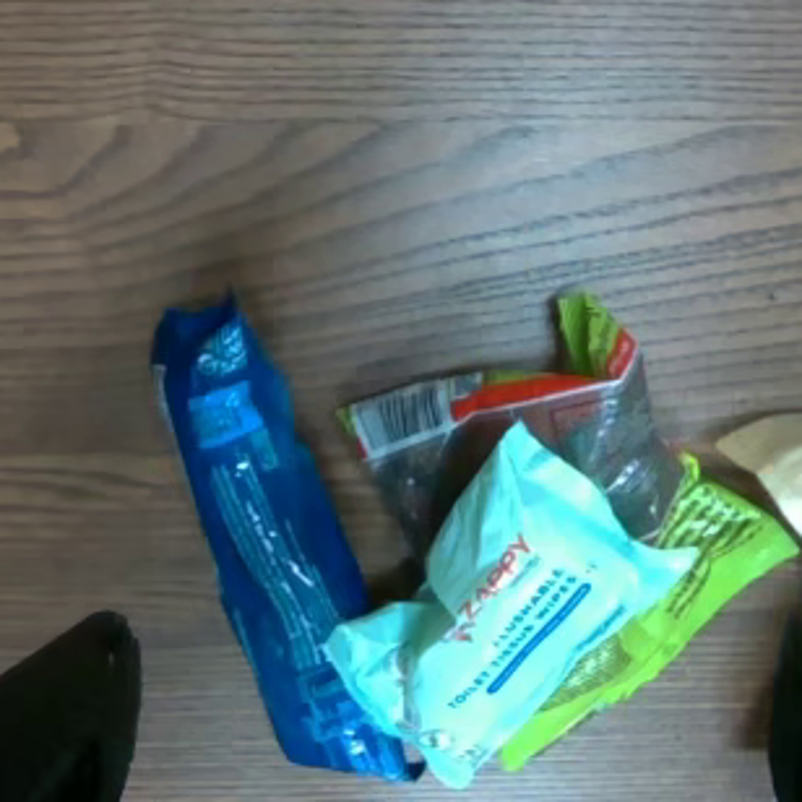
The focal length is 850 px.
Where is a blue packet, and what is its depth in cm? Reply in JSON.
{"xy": [292, 581], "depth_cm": 29.5}
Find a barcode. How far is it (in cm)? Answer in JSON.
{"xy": [402, 415], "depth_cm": 30.6}
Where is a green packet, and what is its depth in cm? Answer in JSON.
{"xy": [714, 524], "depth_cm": 32.7}
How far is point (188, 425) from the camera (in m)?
0.280
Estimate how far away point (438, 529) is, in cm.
30.4
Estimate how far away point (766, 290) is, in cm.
32.9
